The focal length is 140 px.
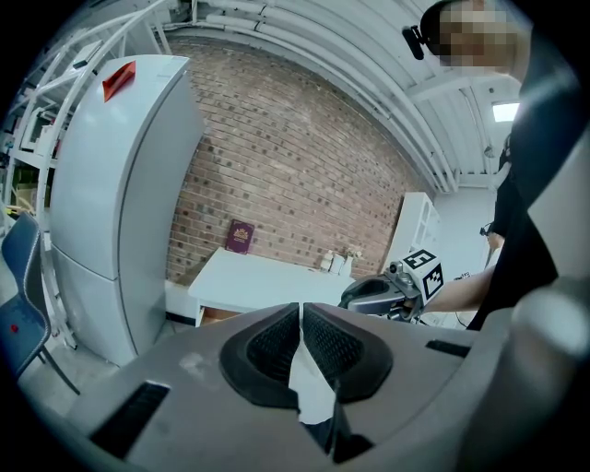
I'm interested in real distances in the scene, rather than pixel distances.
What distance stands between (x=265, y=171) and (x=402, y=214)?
5.301ft

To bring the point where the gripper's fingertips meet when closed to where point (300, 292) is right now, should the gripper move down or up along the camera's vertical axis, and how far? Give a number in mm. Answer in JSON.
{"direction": "down", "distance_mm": 251}

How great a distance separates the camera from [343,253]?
4.348 ft

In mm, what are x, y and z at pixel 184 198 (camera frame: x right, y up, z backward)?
(-756, 247, -773)

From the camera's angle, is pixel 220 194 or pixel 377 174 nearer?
pixel 220 194

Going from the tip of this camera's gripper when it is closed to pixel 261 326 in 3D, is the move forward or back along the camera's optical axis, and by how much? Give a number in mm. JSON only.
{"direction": "back", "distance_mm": 47}

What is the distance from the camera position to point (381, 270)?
1.61 meters

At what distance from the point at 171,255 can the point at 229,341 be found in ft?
3.79

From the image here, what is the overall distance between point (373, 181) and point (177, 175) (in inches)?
65.11

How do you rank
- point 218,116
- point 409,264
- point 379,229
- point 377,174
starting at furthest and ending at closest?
point 379,229, point 377,174, point 218,116, point 409,264

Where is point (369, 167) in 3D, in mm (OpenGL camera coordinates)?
(736, 699, -1258)

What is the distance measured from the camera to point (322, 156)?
3.479 feet

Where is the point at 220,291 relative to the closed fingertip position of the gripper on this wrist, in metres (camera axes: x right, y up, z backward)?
(-0.297, -0.160, -0.357)

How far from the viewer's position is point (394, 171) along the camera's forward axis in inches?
55.61

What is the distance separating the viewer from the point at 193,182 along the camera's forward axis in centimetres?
77.4

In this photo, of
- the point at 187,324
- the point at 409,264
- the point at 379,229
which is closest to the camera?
the point at 409,264

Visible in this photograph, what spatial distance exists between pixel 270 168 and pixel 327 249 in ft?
2.73

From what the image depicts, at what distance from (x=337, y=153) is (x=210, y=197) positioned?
1.09 meters

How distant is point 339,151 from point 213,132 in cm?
102.2

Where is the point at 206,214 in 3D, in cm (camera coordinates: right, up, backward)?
(-62.2, 14.3, -84.7)

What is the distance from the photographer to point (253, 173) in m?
0.91

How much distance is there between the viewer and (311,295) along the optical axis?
28.05 inches

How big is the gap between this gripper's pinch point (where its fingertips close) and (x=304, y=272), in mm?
970

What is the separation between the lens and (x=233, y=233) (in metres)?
0.90

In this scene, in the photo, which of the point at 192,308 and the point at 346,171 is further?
the point at 346,171

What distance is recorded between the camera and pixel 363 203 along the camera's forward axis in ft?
4.29
